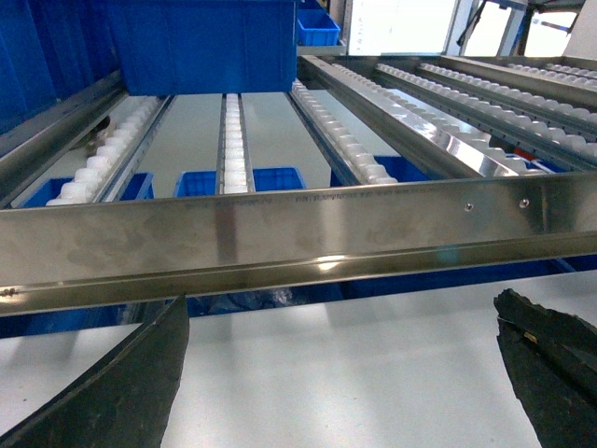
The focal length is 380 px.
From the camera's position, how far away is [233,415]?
1.088 ft

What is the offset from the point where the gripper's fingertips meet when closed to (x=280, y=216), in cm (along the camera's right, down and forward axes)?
(-2.9, -3.6, 19.7)

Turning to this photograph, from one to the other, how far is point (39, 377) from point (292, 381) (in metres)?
0.235

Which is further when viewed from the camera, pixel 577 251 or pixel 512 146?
pixel 512 146

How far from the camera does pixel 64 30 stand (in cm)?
62.3

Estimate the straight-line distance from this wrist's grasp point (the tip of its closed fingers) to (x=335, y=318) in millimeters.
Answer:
326

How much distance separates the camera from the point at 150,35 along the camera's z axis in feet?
2.138

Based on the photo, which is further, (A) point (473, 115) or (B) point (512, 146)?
(A) point (473, 115)

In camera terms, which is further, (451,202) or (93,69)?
(93,69)

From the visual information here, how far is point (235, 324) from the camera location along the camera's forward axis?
16.00 inches

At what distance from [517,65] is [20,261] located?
1449 millimetres

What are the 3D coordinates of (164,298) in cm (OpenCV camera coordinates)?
(-12.2, 5.6, 32.3)

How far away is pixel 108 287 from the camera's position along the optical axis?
1.025 ft

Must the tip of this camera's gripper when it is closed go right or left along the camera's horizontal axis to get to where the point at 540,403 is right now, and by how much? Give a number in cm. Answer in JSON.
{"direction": "right", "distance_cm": 4.3}

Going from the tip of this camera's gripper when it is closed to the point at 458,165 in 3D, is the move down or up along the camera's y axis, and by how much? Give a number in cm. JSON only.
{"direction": "up", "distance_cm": 9.0}

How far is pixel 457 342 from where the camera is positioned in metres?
0.402

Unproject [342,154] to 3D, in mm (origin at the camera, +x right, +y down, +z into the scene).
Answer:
(47, -101, 487)

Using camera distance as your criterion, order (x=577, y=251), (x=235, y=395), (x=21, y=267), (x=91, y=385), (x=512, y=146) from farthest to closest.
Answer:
(x=512, y=146) → (x=577, y=251) → (x=235, y=395) → (x=21, y=267) → (x=91, y=385)

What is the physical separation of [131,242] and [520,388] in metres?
0.270

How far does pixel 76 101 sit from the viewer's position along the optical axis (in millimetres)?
586

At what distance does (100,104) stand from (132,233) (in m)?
0.472

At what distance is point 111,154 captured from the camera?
0.448 meters

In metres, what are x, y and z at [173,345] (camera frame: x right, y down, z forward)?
(-0.032, 0.027, 0.090)

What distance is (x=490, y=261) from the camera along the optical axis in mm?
375

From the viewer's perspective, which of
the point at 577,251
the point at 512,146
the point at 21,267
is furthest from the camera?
the point at 512,146

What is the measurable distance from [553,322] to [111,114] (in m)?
0.742

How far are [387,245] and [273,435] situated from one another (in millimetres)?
190
